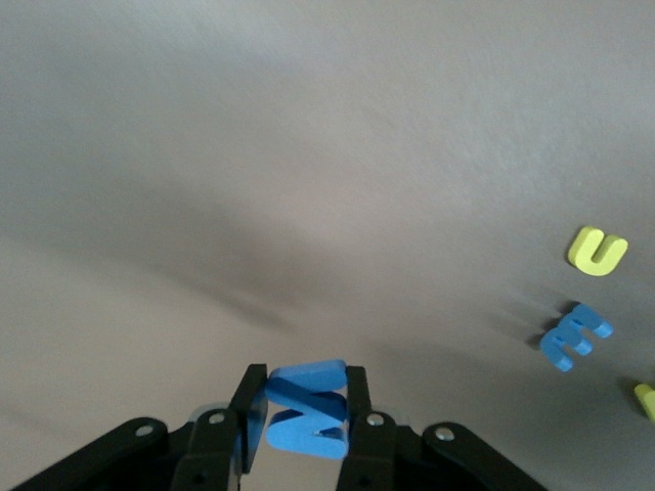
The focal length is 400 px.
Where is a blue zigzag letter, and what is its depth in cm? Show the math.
Pixel: (308, 417)
Edges: (305, 364), (307, 454)
Apparent size = √((307 − 305)² + (454 − 364)²) = 90 px
Physical size ≈ 3.6 cm
Depth = focal length × physical size ÷ apparent size = 400 × 3.6 ÷ 90 = 16.0 cm
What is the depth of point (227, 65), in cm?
20.3
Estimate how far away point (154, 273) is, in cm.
24.1
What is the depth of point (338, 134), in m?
0.210
